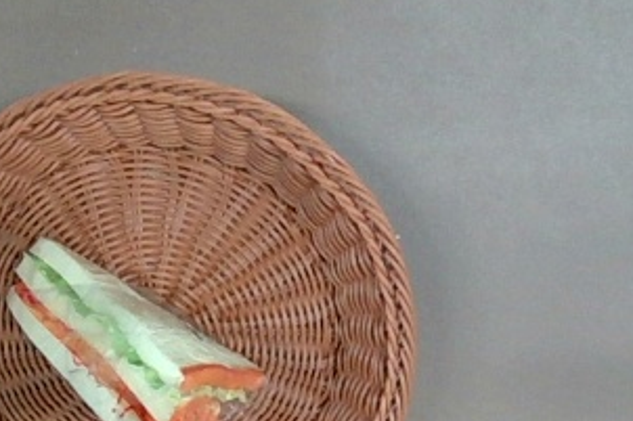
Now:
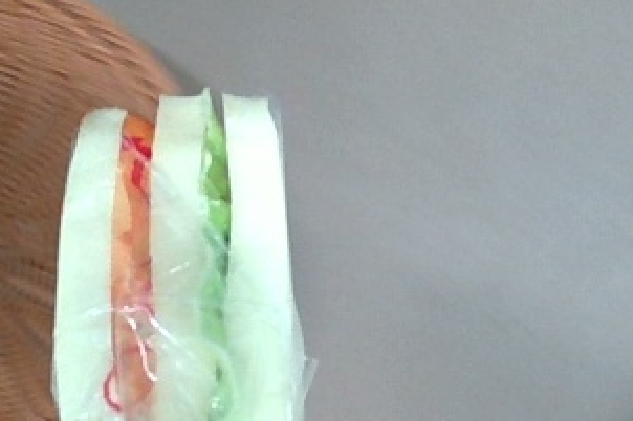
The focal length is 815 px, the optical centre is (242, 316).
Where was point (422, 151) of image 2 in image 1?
[507, 76]
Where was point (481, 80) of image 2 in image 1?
out of view
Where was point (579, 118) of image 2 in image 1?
out of view
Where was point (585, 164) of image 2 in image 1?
out of view
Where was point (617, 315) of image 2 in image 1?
out of view
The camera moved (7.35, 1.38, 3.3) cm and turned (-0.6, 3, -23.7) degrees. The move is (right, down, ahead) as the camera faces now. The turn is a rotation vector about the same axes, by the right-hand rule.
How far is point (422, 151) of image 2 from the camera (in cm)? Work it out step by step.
Match in image 1: (507, 76)
Lens distortion: small
With the camera's turn undone = (507, 76) rotated by (0.6, -3, 23.7) degrees = (536, 188)
Parallax in x = 536 − 422 = 114 px
Pixels from centre = 536 − 242 = 294 px
Depth = (focal length × move right − pixels from centre × move ahead) ÷ parallax = (815 × 7.35 − 294 × 3.3) ÷ 114 = (5990.25 − 970.2) ÷ 114 = 5020.05 ÷ 114 = 44.0 cm
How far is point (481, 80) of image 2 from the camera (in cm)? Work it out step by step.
Match in image 1: out of view, so can't triangulate
Estimated depth ≈ 42.6 cm
